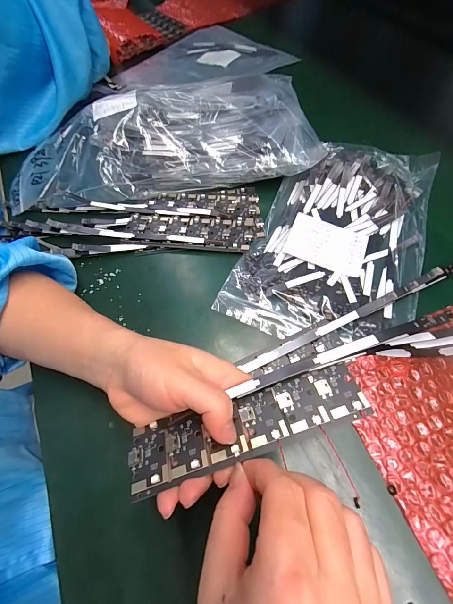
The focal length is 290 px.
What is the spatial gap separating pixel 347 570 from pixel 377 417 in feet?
0.41

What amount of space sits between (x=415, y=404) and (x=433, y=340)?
0.162 ft

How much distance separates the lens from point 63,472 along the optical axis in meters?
0.21

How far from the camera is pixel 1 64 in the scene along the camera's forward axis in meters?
0.33

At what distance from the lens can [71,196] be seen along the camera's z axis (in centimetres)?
32.2

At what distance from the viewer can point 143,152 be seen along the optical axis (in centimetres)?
32.2

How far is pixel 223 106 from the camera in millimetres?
318

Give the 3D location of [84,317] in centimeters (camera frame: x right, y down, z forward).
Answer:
(-9.9, 1.1, 20.2)

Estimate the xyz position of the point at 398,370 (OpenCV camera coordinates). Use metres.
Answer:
(0.126, 0.050, 0.213)

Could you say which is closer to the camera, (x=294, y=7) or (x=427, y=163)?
(x=427, y=163)

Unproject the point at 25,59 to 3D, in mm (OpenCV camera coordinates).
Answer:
(-239, -288, 346)

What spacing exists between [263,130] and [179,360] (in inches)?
10.44

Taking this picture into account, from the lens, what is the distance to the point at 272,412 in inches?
6.32

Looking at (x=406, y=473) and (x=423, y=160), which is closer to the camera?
(x=406, y=473)

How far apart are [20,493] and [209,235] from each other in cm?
25.5

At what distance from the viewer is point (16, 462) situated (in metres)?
0.21

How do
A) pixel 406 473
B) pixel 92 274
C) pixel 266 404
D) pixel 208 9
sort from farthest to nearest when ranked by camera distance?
1. pixel 208 9
2. pixel 92 274
3. pixel 406 473
4. pixel 266 404

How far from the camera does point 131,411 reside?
17.4cm

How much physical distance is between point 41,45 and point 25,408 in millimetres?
420

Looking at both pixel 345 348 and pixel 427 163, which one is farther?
pixel 427 163

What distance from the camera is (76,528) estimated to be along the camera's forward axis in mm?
187

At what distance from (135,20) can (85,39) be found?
22.5cm

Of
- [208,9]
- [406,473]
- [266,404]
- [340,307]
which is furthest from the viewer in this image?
[208,9]
